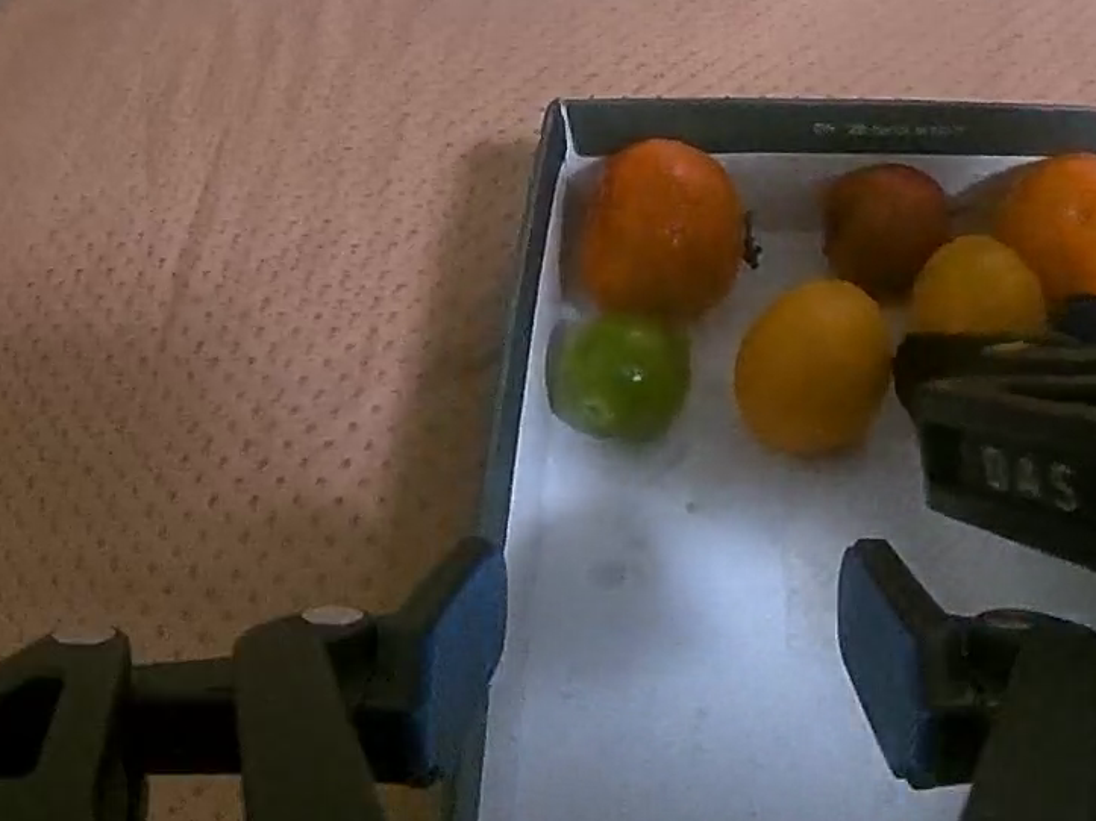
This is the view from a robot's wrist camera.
If the green lime @ (x=622, y=373) and the yellow fruit @ (x=816, y=359) were both pushed leftward across the camera's view, which of the green lime @ (x=622, y=373) or the yellow fruit @ (x=816, y=359) would be in the lead?

The green lime.

As a shutter curtain closes across the frame starting from the left, which is hidden last, the green lime @ (x=622, y=373) or the yellow fruit @ (x=816, y=359)?

The yellow fruit.

